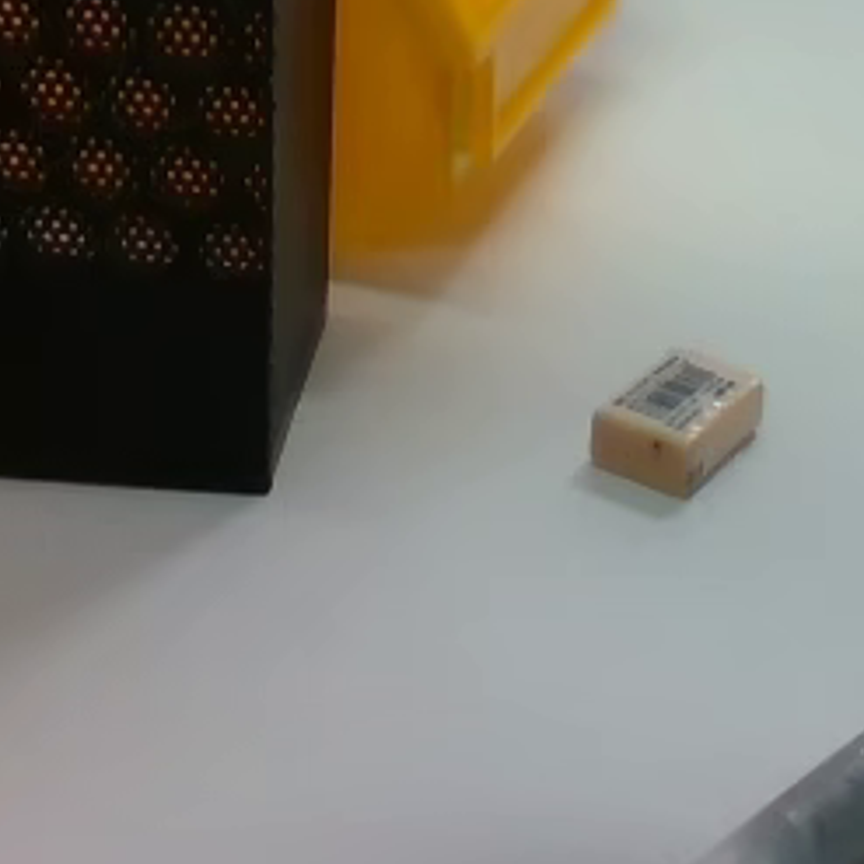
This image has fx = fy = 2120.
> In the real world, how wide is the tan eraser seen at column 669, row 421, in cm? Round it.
about 3 cm
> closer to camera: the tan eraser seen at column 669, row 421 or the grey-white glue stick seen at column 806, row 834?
the grey-white glue stick
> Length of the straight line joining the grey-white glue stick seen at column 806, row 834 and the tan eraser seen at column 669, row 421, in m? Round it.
about 0.11 m
